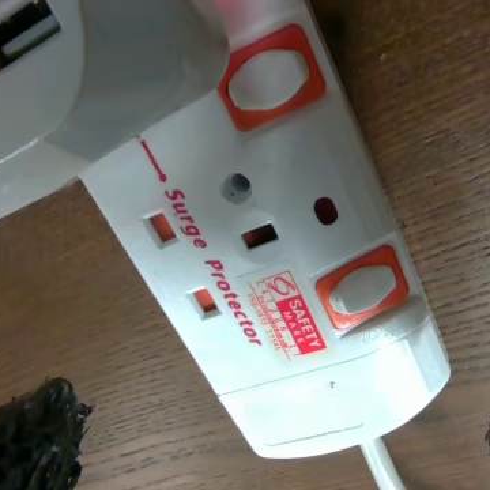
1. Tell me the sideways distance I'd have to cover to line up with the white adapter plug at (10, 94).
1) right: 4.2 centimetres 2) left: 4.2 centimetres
2)
